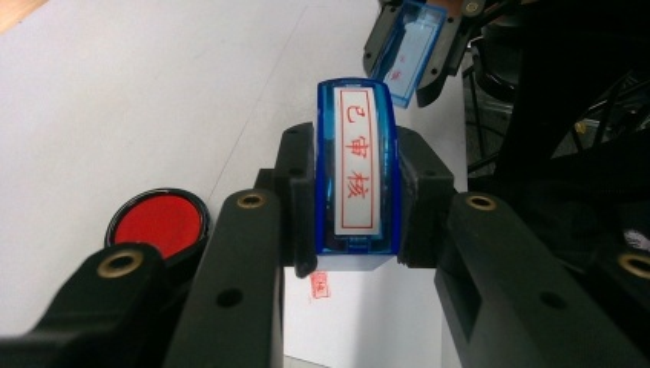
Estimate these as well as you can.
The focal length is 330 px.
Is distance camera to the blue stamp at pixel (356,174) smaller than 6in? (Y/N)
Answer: Y
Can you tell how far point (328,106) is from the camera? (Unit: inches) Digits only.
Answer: 4.0
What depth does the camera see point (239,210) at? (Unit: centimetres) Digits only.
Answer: 7.6
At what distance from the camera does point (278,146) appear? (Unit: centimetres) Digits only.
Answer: 29.0
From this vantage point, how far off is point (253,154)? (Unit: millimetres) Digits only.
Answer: 283
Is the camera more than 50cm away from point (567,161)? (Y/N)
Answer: N
